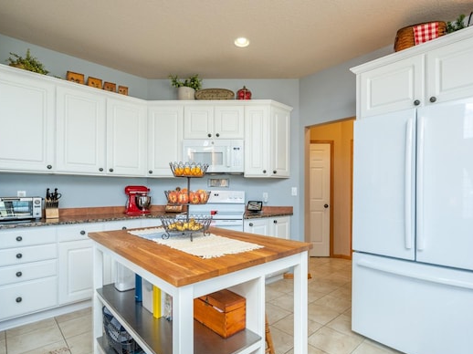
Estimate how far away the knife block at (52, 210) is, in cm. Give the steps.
Edges: (51, 200), (51, 219)
Physical size ≈ 19.2 cm
Apparent size = 219 - 200 = 19 px
Focal length ≈ 260 px
Depth = focal length × physical size / apparent size = 260 × 19.2 / 19 = 262.7 cm
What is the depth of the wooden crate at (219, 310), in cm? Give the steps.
Edges: (193, 313), (245, 313)
Physical size ≈ 25.3 cm
Apparent size = 245 - 193 = 52 px
Depth = focal length × physical size / apparent size = 260 × 25.3 / 52 = 126.5 cm
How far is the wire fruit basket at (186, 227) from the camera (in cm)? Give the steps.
Edges: (160, 219), (212, 221)
Physical size ≈ 30.3 cm
Apparent size = √((212 - 160)² + (221 - 219)²) = 52 px
Depth = focal length × physical size / apparent size = 260 × 30.3 / 52 = 151.5 cm
